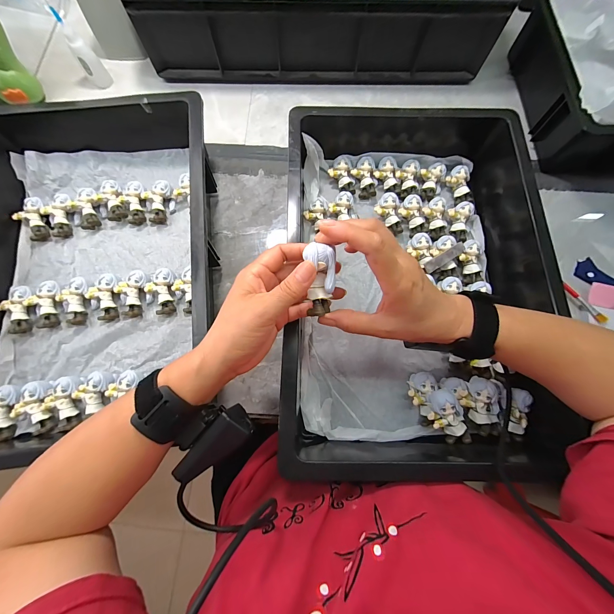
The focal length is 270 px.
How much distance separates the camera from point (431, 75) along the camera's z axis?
1.560 feet

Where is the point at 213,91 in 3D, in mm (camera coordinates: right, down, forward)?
(-168, -386, 482)

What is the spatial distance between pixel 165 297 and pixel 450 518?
0.380 m

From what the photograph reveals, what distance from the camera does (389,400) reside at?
0.344 m

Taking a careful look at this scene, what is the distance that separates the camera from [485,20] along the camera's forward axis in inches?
15.64

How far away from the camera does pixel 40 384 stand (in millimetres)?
329

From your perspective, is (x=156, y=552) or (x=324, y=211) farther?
(x=156, y=552)

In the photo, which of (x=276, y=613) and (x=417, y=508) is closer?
(x=276, y=613)

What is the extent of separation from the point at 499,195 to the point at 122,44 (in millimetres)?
700

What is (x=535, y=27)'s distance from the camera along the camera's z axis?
0.421 meters

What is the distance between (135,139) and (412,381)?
1.803 ft

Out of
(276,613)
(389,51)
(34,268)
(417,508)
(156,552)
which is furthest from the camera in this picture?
(156,552)

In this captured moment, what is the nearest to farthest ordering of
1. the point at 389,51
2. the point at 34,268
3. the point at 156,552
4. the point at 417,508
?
the point at 417,508 → the point at 34,268 → the point at 389,51 → the point at 156,552

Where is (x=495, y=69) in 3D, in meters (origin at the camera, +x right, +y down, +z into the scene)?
(0.336, -0.424, 0.480)

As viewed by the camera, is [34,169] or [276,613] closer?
[276,613]

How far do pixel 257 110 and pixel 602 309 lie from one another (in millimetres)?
592

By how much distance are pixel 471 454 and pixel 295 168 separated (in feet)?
1.272

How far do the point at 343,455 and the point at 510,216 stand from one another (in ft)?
1.303

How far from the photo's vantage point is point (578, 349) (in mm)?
216

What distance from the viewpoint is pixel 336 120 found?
431 mm

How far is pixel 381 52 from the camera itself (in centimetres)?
44.1

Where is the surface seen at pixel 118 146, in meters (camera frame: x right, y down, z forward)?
(-0.300, -0.255, 0.428)

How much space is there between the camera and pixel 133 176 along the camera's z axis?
420 mm
